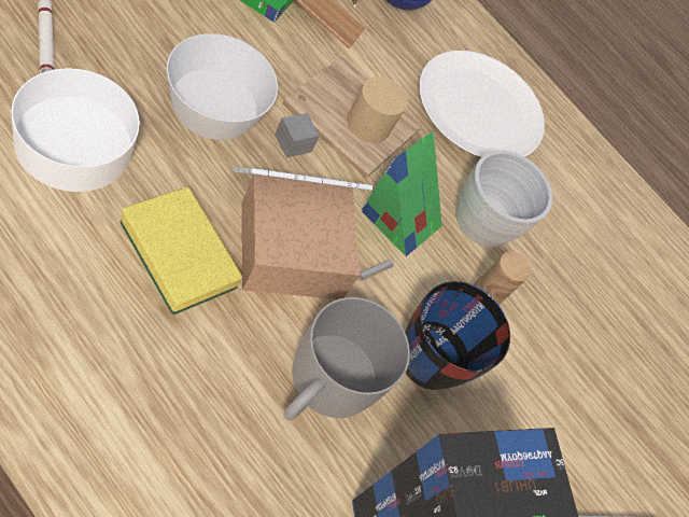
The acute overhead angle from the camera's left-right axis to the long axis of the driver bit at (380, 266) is 33 deg.
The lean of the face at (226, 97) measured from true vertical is 90 deg.
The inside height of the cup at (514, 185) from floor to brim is 66 millimetres.
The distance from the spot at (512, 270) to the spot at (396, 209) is 132 millimetres.
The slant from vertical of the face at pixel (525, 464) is 90 deg.
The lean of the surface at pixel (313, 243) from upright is 90 deg.
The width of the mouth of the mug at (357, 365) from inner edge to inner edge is 88 millimetres.
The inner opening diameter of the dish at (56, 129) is 111 millimetres.
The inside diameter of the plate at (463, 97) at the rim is 162 millimetres.
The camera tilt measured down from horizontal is 55 deg.
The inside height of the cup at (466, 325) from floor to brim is 79 millimetres.
